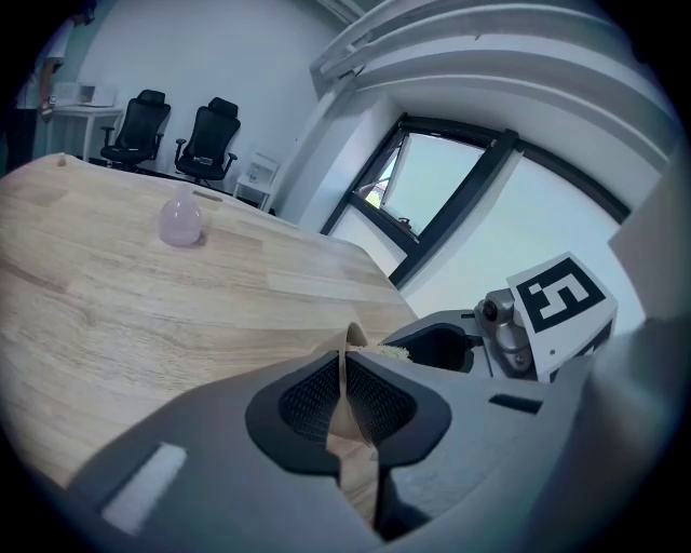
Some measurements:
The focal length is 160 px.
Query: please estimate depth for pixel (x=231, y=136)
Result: Approximately 126.8 centimeters.
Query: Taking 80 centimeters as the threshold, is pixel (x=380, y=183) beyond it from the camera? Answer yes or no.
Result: Yes.
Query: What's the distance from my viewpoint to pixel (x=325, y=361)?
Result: Approximately 9.1 centimeters.
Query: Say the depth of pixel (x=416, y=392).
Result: Approximately 5.5 centimeters.
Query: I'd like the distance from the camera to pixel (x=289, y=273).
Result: Approximately 32.4 centimeters.
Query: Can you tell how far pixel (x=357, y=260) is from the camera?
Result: Approximately 61.8 centimeters.
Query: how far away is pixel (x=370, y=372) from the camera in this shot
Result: Approximately 7.9 centimeters.
